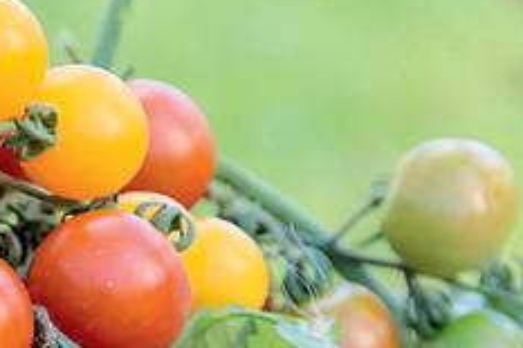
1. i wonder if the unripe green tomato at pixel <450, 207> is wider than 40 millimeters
no
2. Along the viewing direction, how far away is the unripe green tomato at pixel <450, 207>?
roughly 525 millimeters
